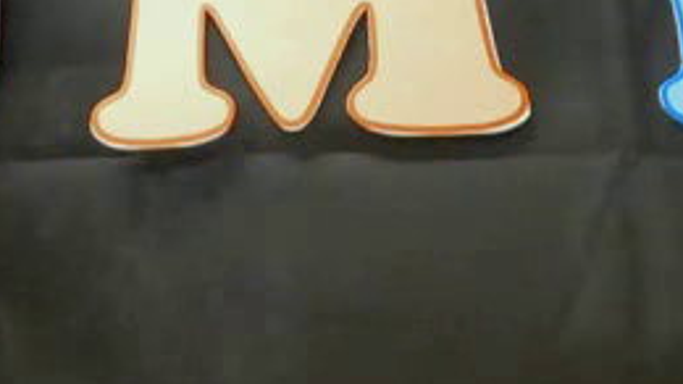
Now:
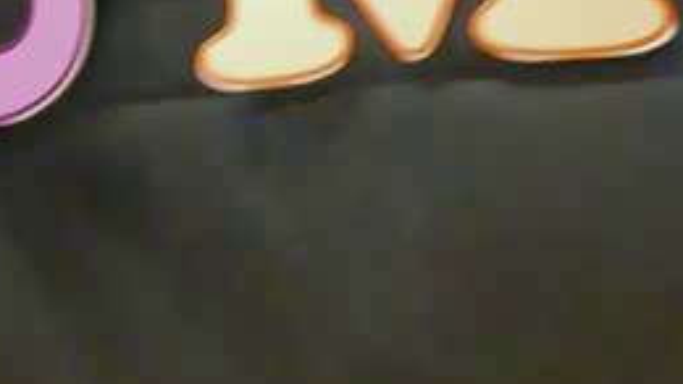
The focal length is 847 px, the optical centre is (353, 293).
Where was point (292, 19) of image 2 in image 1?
[182, 87]
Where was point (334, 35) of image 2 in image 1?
[219, 104]
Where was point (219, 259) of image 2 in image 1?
[89, 312]
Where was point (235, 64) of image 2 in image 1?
[124, 125]
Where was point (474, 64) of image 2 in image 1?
[345, 137]
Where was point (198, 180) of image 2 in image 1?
[79, 235]
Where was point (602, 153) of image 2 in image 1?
[459, 223]
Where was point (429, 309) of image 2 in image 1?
[290, 366]
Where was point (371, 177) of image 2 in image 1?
[241, 239]
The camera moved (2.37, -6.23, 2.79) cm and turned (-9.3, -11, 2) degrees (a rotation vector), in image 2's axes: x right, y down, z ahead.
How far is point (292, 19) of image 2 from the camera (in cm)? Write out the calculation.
Same point in image 1: (182, 87)
Lens distortion: too large to triangulate
Depth ≈ 67.8 cm
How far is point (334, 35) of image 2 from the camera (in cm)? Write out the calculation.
Same point in image 1: (219, 104)
Lens distortion: too large to triangulate
Depth ≈ 67.5 cm
